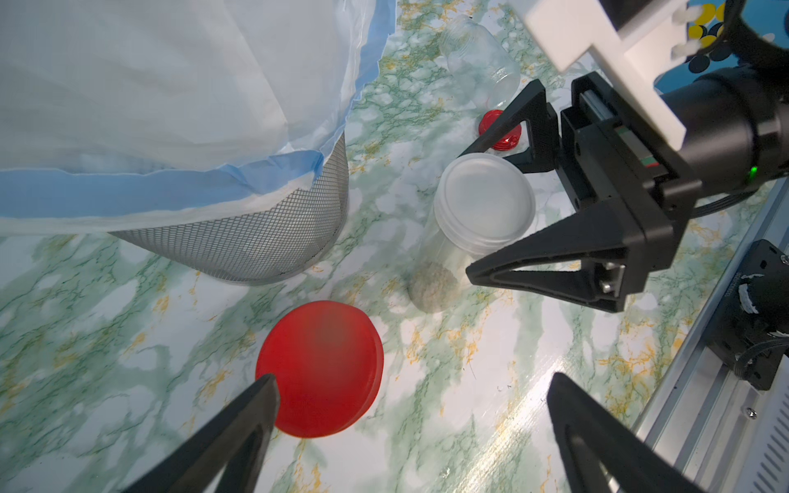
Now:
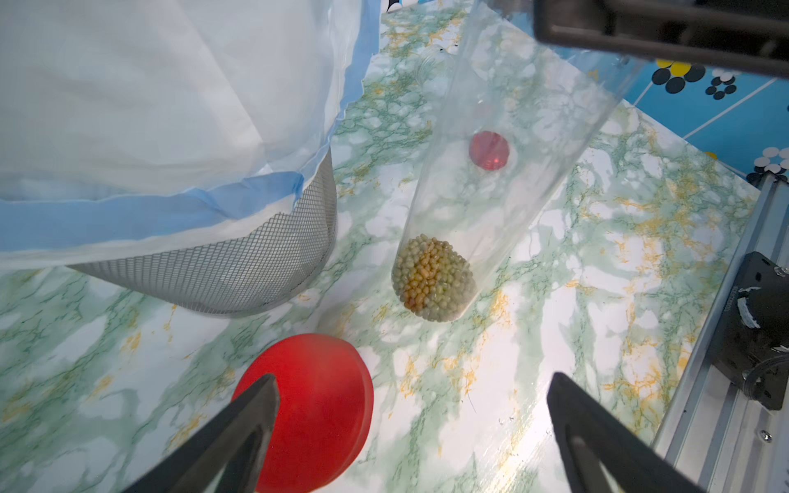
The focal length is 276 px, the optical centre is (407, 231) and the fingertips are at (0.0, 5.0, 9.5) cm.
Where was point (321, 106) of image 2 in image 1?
[338, 86]
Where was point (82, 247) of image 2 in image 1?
[129, 215]
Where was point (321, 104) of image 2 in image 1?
[338, 84]
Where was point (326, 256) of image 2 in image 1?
[338, 231]
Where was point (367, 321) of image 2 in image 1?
[376, 292]
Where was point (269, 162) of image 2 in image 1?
[290, 141]
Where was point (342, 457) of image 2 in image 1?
[356, 407]
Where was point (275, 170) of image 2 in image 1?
[296, 148]
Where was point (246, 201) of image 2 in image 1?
[270, 178]
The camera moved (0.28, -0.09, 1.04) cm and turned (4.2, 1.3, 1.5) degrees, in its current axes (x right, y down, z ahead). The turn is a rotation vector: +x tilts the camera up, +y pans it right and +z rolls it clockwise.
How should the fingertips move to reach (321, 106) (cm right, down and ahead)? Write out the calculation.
Match in image 1: (338, 86)
Lens distortion: small
With the camera's turn undone = (338, 86) rotated by (-4.2, -1.3, -1.5) degrees = (330, 112)
Shift in x = 330 - 321 = 9 px, too small to triangulate
Depth by eye ≈ 13.9 cm
Right of the camera ≈ -4.3 cm
Down from the camera ≈ -5.9 cm
From the fingertips = (right, down, depth) - fingertips = (-4.3, -5.9, 13.9) - (0.0, 5.0, 9.5) = (-4.3, -10.9, 4.4) cm
Between the fingers? no
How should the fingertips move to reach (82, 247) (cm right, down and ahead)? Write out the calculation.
Match in image 1: (129, 215)
Lens distortion: small
With the camera's turn undone = (129, 215) rotated by (-4.2, -1.3, -1.5) degrees = (116, 243)
Shift in x = 116 - 82 = 34 px
Pixels from centre = 116 - 407 = -291 px
Depth = (focal length * move right - pixels from centre * move ahead) / shift = (276 * 0.28 - (-291) * 1.04) / 34 = (77.28 - (-302.64)) / 34 = 379.92 / 34 = 11.2 cm
Right of the camera = (x - centre x) * depth / focal length = (82 - 407) * 11.2 / 276 = -13.2 cm
Down from the camera = (y - centre y) * depth / focal length = (247 - 231) * 11.2 / 276 = 0.6 cm
From the fingertips = (right, down, depth) - fingertips = (-13.2, 0.6, 11.2) - (0.0, 5.0, 9.5) = (-13.2, -4.4, 1.7) cm
Between the fingers? no
